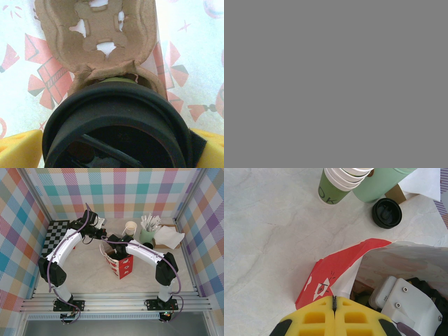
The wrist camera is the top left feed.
[request] Which one is deeper in the image, the coffee cup seen at 115,108 or the surface at 139,45?
[reply] the surface at 139,45
[request] Which one is deeper in the image, the surface at 102,110 or the surface at 53,45?
[reply] the surface at 53,45
[request] Which one is deeper in the image, the surface at 102,89 or the surface at 47,31?
[reply] the surface at 47,31
[request] What is the depth value of the surface at 63,118? (in cm)
[reply] 8.3 cm
[request] is the surface at 63,109 further away than 6 cm from cam
[reply] yep
[request] How far apart are the coffee cup seen at 115,108 and the surface at 63,118 in real space, point to point? (in cm)
[reply] 3.5 cm
